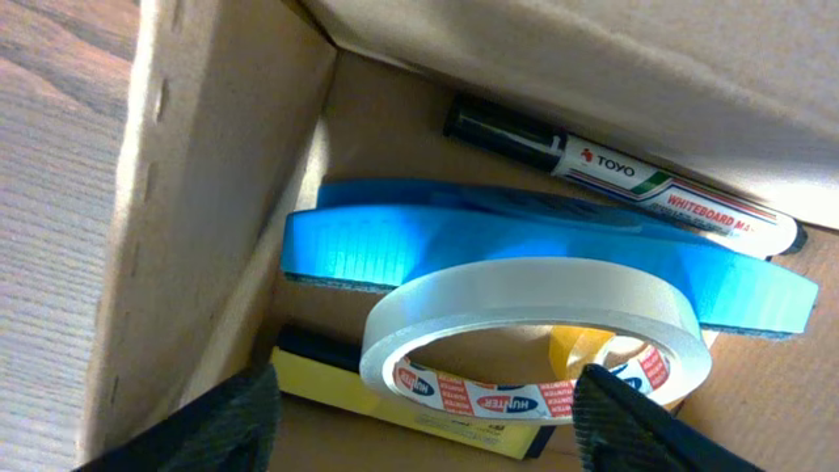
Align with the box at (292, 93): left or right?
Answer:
left
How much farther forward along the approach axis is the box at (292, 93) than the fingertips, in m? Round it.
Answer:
0.03
